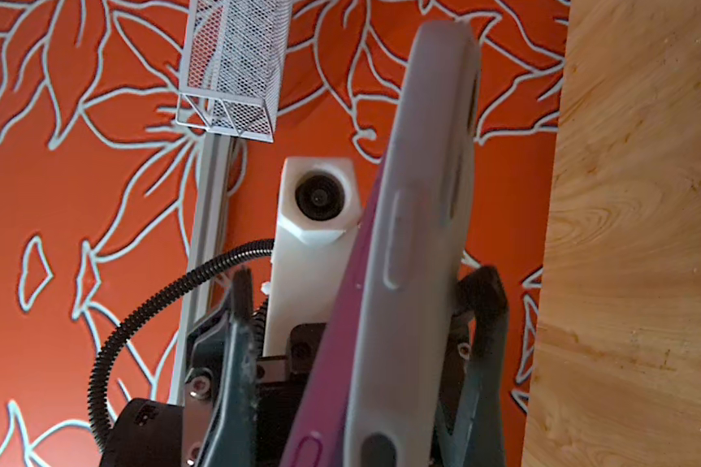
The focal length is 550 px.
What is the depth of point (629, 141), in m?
0.502
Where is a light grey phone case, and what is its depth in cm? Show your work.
Pixel: (425, 183)
Edges: (351, 386), (437, 394)
Size in pixels = sqrt((437 - 351)^2 + (394 - 386)^2) = 86 px
Real size ≈ 1.2 cm
Distance from the camera = focal length * real size / size in pixels = 550 * 1.2 / 86 = 7.7 cm
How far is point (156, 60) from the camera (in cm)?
69.9
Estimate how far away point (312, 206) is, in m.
0.238
